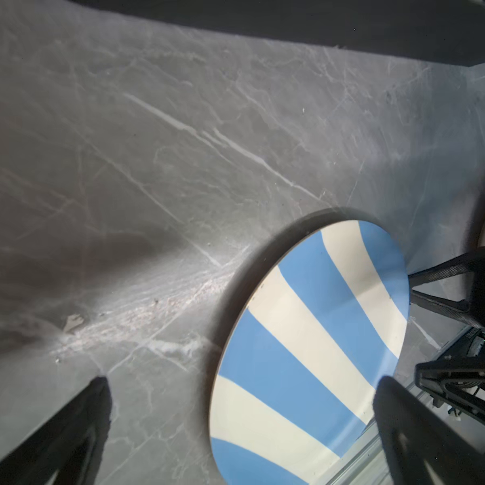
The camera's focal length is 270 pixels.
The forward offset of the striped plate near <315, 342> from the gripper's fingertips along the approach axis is 0.08 metres.
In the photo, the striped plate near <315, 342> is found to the right of the gripper.
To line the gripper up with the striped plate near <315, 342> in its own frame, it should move 0.05 metres right and 0.07 metres down.
